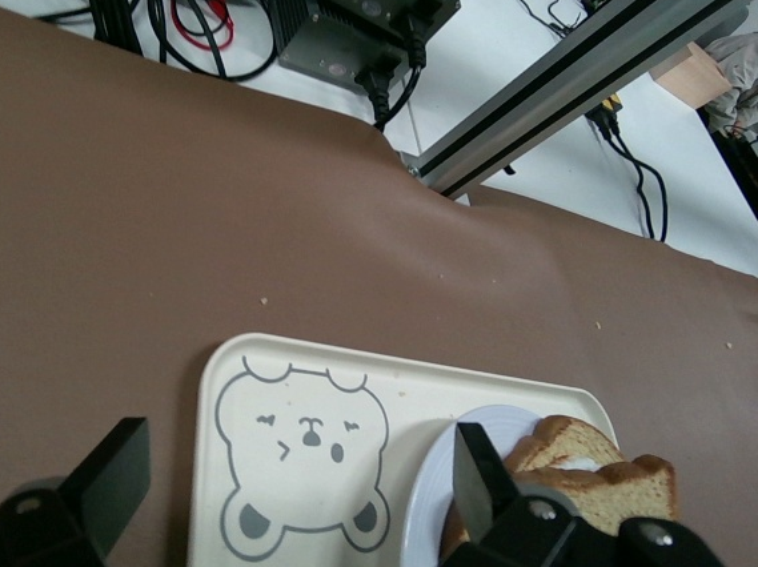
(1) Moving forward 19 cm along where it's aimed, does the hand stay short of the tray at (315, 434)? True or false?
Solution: false
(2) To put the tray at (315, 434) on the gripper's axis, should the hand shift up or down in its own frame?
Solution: down
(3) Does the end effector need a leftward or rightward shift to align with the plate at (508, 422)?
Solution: right
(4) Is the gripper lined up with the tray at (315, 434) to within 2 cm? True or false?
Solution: false
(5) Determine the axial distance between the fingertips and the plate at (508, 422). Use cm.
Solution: 17.9
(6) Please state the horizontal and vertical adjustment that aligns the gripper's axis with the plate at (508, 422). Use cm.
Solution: right: 12.7; down: 6.7
